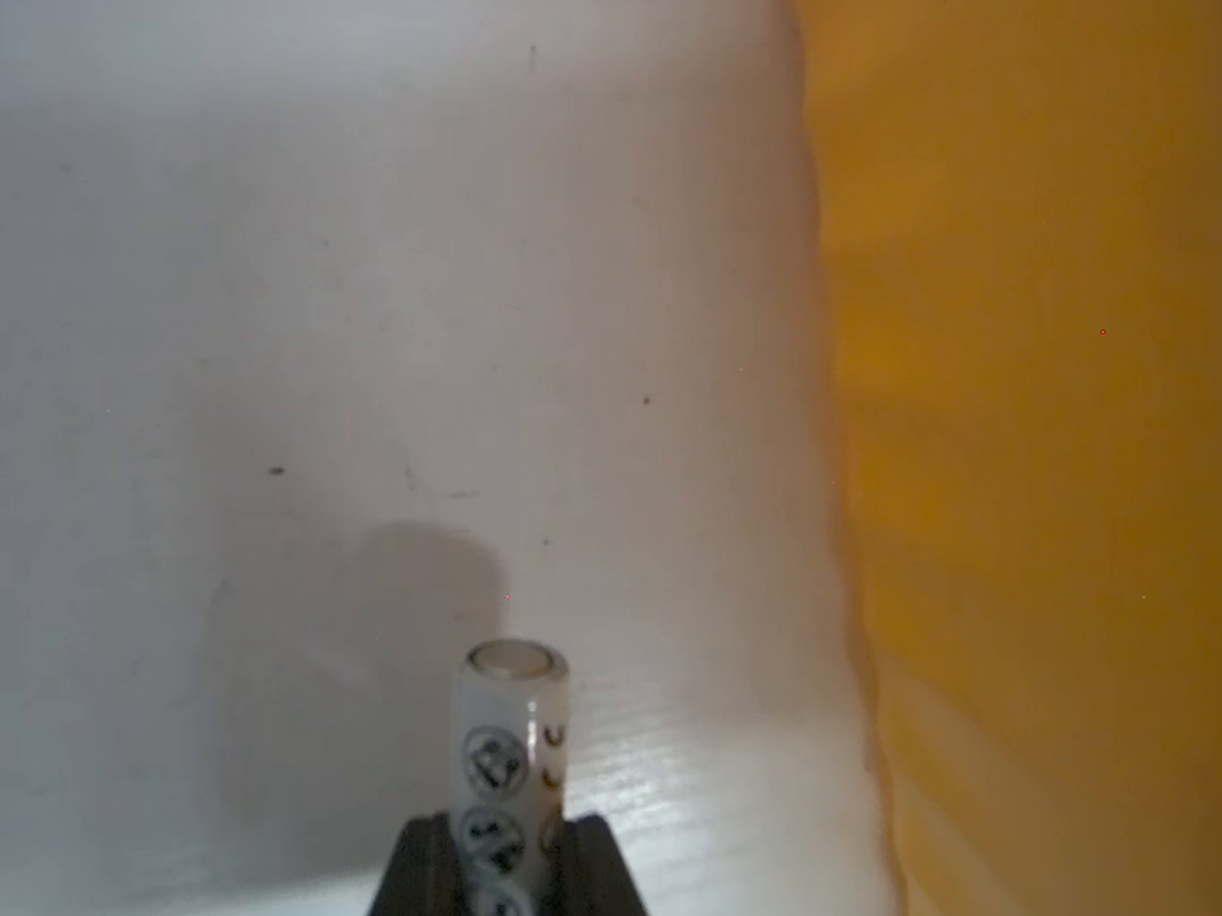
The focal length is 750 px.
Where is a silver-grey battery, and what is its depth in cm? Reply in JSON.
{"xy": [516, 679], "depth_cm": 8.3}
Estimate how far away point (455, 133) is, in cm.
9.0
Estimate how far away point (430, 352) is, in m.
0.094
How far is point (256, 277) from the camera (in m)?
0.090
